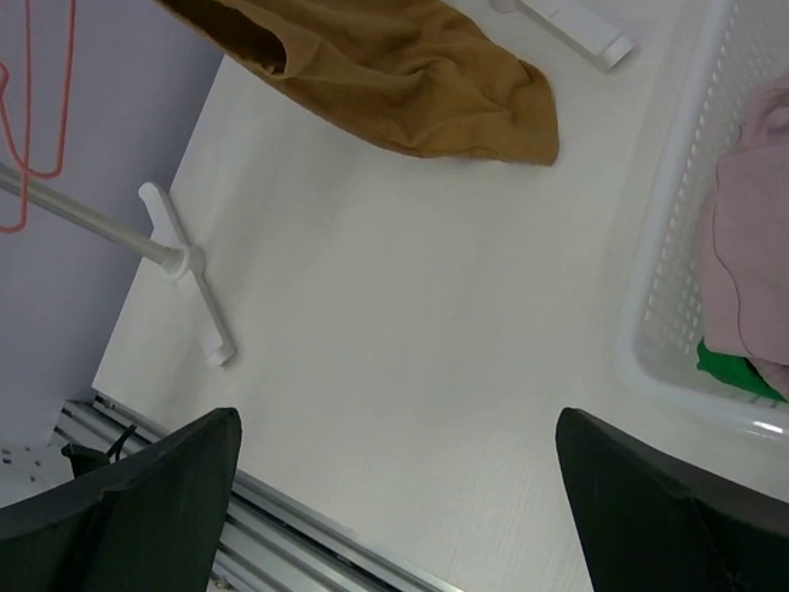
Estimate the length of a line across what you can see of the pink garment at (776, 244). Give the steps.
Actual span ≈ 17.4 cm
Edges: (776, 82), (776, 390)
Apparent span = 390 - 82 = 308 px
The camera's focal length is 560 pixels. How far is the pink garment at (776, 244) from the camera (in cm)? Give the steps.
Distance = focal length · actual span / apparent span = 560 · 17.4 / 308 = 31.6 cm
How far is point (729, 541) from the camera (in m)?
0.071
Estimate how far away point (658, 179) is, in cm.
35.2
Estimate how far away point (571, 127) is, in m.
0.513
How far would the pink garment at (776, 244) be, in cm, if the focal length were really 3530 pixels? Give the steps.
Distance = focal length · actual span / apparent span = 3530 · 17.4 / 308 = 199.4 cm
